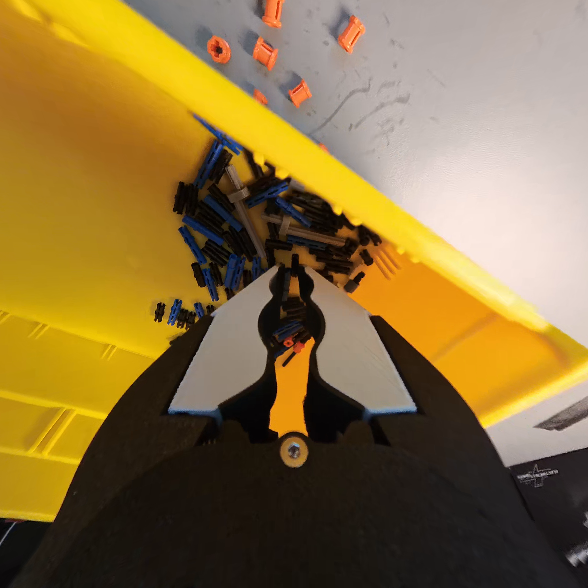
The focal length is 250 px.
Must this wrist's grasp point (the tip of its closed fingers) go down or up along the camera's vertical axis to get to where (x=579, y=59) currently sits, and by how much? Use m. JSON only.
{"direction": "up", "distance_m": 0.078}

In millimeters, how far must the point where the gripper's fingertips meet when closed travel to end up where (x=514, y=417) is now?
315

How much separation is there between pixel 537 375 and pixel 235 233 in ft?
0.450

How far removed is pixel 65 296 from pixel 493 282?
0.232m

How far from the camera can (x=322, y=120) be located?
0.117 meters

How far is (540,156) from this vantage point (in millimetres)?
119

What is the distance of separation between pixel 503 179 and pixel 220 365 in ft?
0.529

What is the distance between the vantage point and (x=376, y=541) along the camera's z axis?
4.1 cm

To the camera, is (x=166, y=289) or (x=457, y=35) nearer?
(x=457, y=35)

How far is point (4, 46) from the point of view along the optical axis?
3.85 inches

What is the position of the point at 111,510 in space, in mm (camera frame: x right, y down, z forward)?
(-32, 38, 44)

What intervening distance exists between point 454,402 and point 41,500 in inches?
8.14

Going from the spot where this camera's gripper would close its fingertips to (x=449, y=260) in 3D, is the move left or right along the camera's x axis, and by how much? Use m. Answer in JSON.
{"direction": "right", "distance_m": 0.030}

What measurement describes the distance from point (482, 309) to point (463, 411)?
0.040m

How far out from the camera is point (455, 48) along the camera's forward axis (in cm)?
9.8

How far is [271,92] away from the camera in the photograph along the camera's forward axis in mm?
112

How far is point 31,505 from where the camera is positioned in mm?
129

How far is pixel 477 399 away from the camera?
0.081 m

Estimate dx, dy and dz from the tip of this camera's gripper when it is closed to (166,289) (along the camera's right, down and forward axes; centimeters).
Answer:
(-8.6, 1.1, 1.4)

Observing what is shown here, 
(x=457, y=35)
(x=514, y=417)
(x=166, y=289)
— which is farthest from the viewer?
(x=514, y=417)

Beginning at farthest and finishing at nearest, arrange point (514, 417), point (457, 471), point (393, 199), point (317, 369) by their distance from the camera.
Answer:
1. point (514, 417)
2. point (393, 199)
3. point (317, 369)
4. point (457, 471)

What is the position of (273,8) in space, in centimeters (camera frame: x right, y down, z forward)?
(-0.7, -10.5, 9.1)

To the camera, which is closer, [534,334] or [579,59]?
[534,334]

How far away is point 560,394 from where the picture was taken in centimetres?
24.1

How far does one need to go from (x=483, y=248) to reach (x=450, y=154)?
64 mm

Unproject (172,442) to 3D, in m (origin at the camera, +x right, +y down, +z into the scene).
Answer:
(-0.028, 0.034, 0.057)

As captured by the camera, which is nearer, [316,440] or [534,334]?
[534,334]
